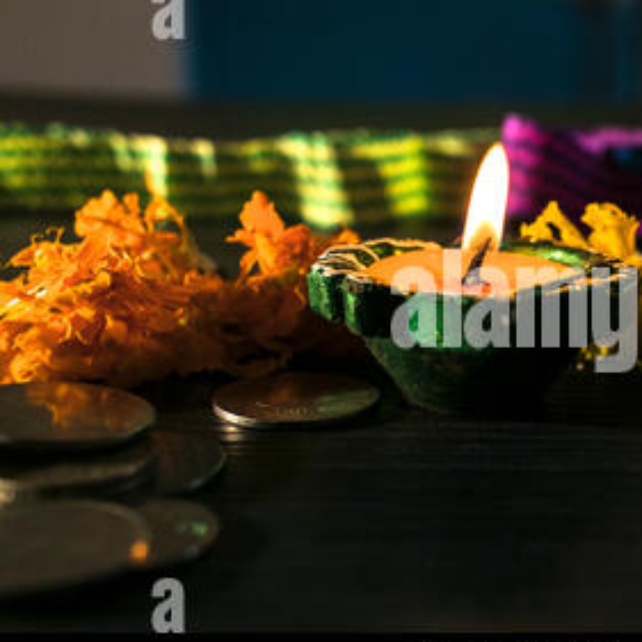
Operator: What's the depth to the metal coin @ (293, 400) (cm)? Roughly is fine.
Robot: about 28 centimeters
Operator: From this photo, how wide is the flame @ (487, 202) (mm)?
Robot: about 6 millimeters
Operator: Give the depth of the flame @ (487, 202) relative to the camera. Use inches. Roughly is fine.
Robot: about 11 inches
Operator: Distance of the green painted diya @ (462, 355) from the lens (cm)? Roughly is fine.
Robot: about 27 centimeters
